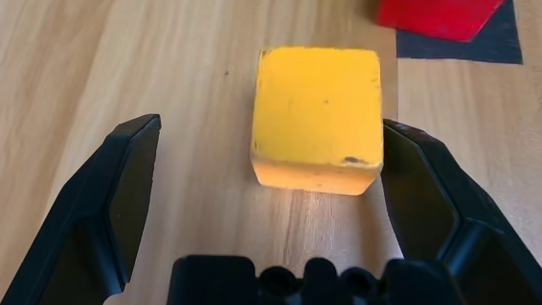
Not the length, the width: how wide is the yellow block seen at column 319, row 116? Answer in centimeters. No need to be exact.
The true width of the yellow block seen at column 319, row 116 is 4 cm.
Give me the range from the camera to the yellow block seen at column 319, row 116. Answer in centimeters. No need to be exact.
The depth of the yellow block seen at column 319, row 116 is 12 cm.
